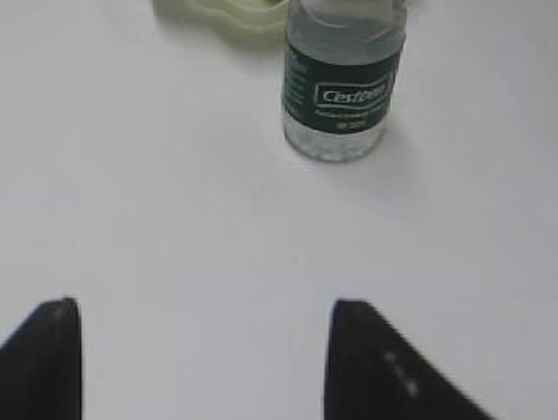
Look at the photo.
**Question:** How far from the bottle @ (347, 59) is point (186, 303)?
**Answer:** 0.148 m

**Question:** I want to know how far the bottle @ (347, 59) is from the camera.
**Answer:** 0.408 m

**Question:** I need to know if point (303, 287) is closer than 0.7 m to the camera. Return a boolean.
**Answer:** true

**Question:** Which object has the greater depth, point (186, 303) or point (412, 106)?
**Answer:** point (412, 106)

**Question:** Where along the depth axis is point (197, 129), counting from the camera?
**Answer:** 0.480 m

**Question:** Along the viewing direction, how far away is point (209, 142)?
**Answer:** 0.474 m

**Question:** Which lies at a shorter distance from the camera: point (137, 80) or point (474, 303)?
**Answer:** point (474, 303)

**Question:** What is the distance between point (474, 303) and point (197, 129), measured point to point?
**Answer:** 0.183 m

